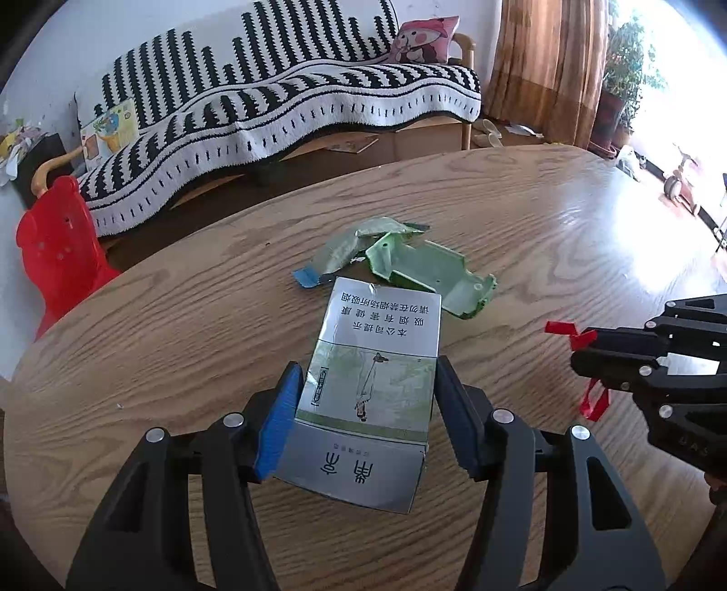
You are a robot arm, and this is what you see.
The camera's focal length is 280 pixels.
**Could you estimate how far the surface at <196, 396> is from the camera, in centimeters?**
14.1 centimeters

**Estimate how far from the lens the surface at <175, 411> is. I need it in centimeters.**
13.4 centimeters

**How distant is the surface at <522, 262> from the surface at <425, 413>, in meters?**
0.152 meters

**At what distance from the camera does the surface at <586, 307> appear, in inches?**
6.4 inches

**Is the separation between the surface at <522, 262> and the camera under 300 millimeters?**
Yes

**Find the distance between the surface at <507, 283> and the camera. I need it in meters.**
0.180 meters

